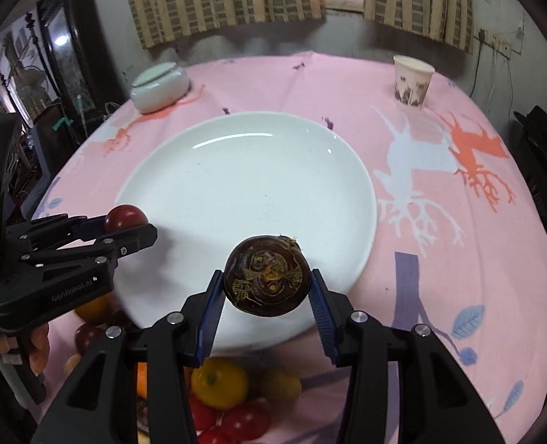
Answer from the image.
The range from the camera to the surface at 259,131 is 24.7 centimeters.
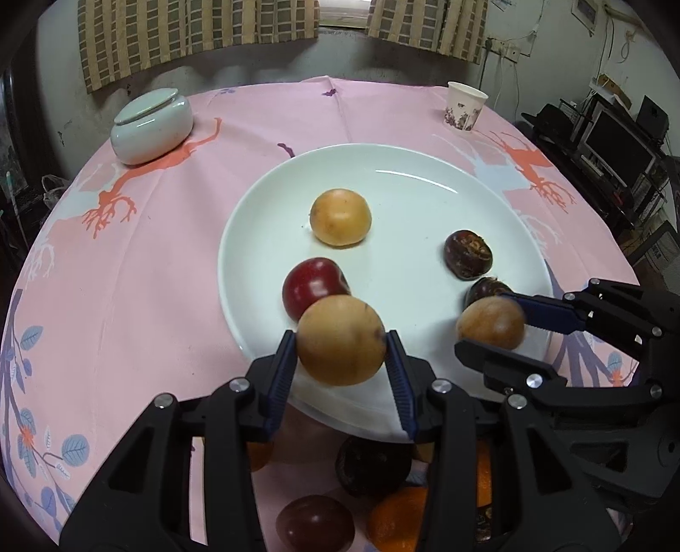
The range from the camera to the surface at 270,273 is 17.9 centimeters.
